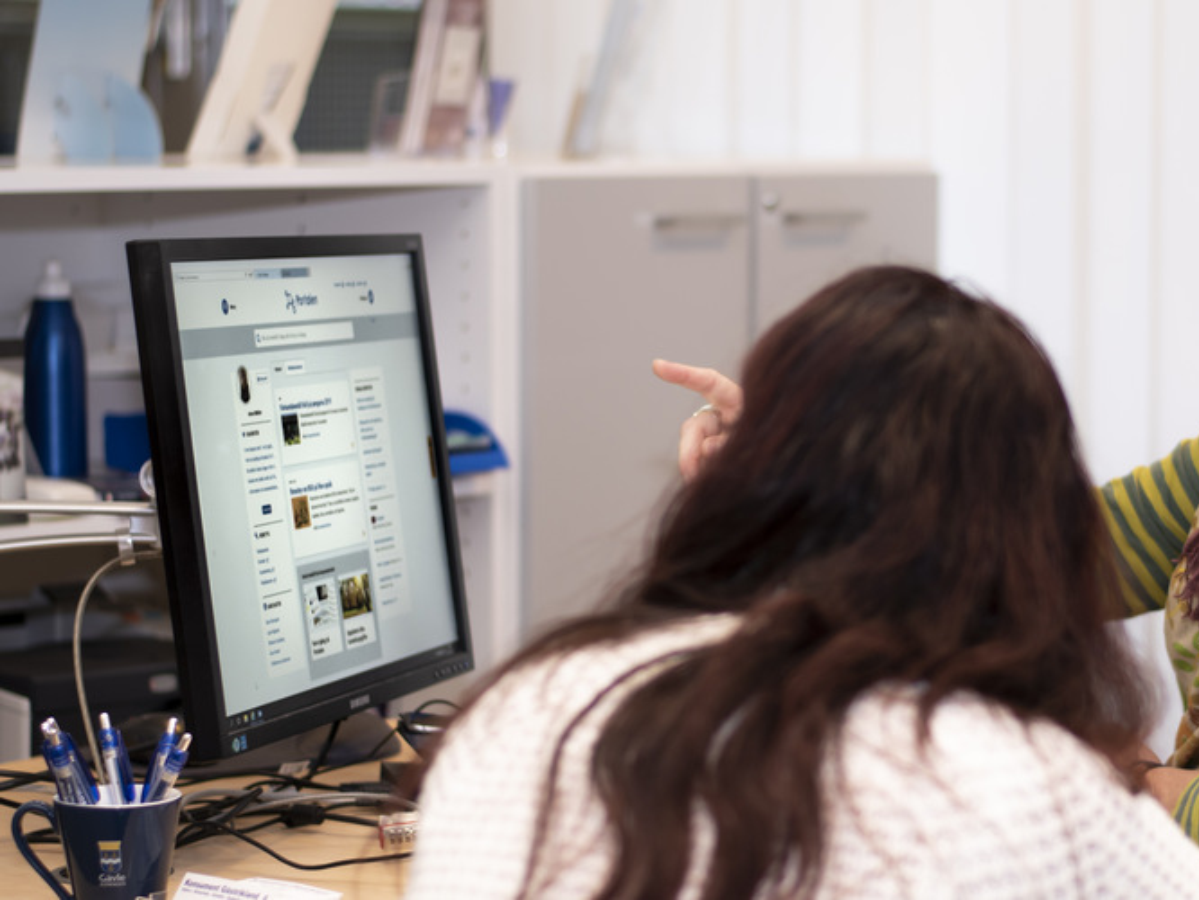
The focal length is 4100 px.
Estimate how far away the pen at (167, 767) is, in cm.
283.3
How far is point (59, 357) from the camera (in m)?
3.55
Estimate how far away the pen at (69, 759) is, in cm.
281.5
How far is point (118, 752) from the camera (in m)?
2.83
